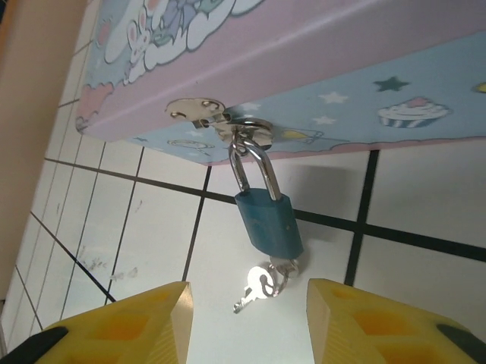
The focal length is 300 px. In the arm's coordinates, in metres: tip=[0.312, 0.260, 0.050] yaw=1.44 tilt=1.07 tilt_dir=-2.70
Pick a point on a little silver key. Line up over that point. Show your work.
Little silver key: pixel (262, 284)
Where the gripper would land: (316, 295)
Gap right in the picture ≈ -0.027 m
Gap up in the picture ≈ 0.005 m
Picture right, in the arm's axes = (cos(yaw), sin(yaw)) = (cos(1.44), sin(1.44)) = (0.130, 0.991)
Picture up, in the arm's axes = (-sin(yaw), cos(yaw)) = (-0.991, 0.130)
Move = gap right * picture right + gap up * picture up = -0.027 * (0.130, 0.991) + 0.005 * (-0.991, 0.130) = (-0.008, -0.026) m
New position = tip + move = (0.312, 0.260) + (-0.008, -0.026) = (0.304, 0.234) m
Distance to move = sqrt((-0.008)^2 + (-0.026)^2) = 0.027 m
Already lined up (within 0.02 m)? 0.027 >= 0.02, so no
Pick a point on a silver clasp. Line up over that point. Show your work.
Silver clasp: pixel (216, 114)
Where the gripper would land: (316, 295)
Gap right in the picture ≈ 0.011 m (measured parallel to the ground, though from here the point appears left of the landing spot)
Gap up in the picture ≈ 0.050 m
Picture right, in the arm's axes = (cos(yaw), sin(yaw)) = (cos(1.44), sin(1.44)) = (0.130, 0.991)
Picture up, in the arm's axes = (-sin(yaw), cos(yaw)) = (-0.991, 0.130)
Move = gap right * picture right + gap up * picture up = 0.011 * (0.130, 0.991) + 0.050 * (-0.991, 0.130) = (-0.048, 0.017) m
New position = tip + move = (0.312, 0.260) + (-0.048, 0.017) = (0.264, 0.277) m
Distance to move = sqrt((-0.048)^2 + 0.017^2) = 0.051 m
Already lined up (within 0.02 m)? 0.051 >= 0.02, so no
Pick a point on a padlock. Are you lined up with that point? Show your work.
Padlock: pixel (266, 224)
Where the gripper would land: (316, 295)
Gap right in the picture ≈ 0.000 m
Gap up in the picture ≈ 0.024 m
Picture right, in the arm's axes = (cos(yaw), sin(yaw)) = (cos(1.44), sin(1.44)) = (0.130, 0.991)
Picture up, in the arm's axes = (-sin(yaw), cos(yaw)) = (-0.991, 0.130)
Move = gap right * picture right + gap up * picture up = 0.000 * (0.130, 0.991) + 0.024 * (-0.991, 0.130) = (-0.024, 0.003) m
New position = tip + move = (0.312, 0.260) + (-0.024, 0.003) = (0.288, 0.263) m
Distance to move = sqrt((-0.024)^2 + 0.003^2) = 0.024 m
Lined up (within 0.02 m)? 0.024 >= 0.02, so no
